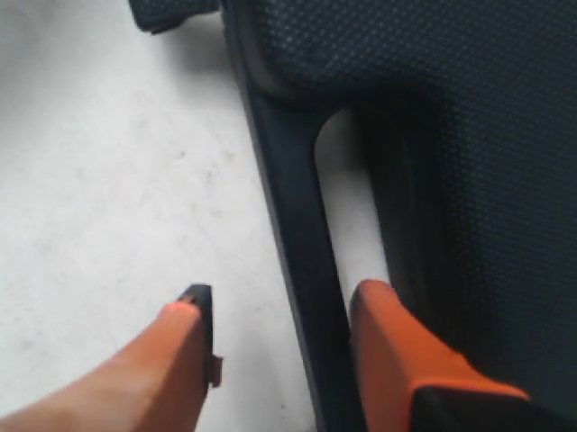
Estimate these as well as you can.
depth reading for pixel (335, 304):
11.8 centimeters
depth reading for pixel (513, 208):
10.8 centimeters
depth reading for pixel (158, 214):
14.1 centimeters
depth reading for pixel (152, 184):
13.9 centimeters
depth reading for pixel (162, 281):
14.4 centimeters
